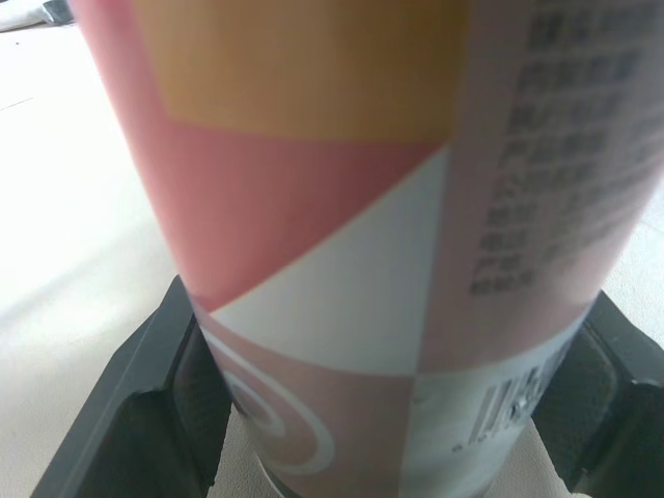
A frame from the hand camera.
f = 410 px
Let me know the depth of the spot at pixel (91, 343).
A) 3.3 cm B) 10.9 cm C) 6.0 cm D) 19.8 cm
B

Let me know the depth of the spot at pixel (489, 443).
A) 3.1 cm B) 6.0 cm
B

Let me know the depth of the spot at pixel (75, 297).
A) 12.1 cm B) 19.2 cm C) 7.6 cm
A

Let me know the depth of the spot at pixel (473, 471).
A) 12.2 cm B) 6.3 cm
B

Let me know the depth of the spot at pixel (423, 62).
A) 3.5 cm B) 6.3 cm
A

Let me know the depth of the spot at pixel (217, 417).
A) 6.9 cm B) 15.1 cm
A

